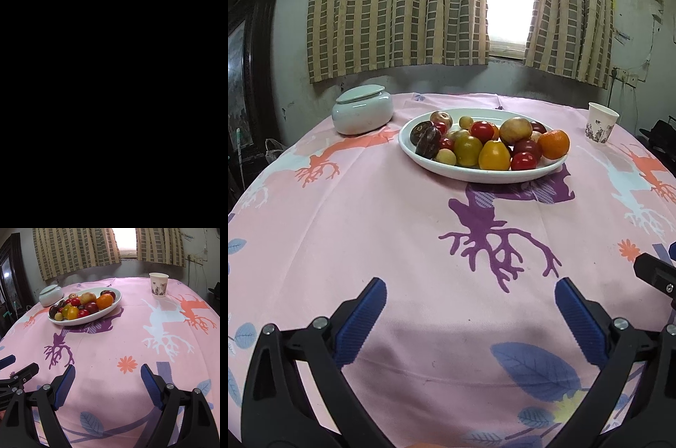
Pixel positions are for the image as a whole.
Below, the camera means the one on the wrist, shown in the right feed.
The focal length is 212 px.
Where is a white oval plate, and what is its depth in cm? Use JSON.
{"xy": [436, 165], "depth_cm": 21.9}
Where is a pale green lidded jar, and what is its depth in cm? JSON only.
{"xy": [362, 109], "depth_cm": 32.8}
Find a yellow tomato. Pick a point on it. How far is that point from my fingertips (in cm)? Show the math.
Where the fingertips would meet: at (469, 273), depth ≈ 13.1 cm
Yellow tomato: at (494, 156), depth ≈ 23.1 cm
Forward = object depth − fingertip depth = 23.1 − 13.1 = 10.0 cm
Right of the fingertips ≈ 2.8 cm
Down from the fingertips ≈ -10.5 cm
Distance = √(forward² + right² + down²) = √(10.0² + 2.8² + (-10.5)²) = 14.8 cm
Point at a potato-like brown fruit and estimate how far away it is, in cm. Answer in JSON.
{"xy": [515, 129], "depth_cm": 24.5}
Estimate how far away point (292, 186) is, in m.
0.229
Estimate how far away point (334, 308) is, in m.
0.131
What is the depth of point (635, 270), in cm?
11.5
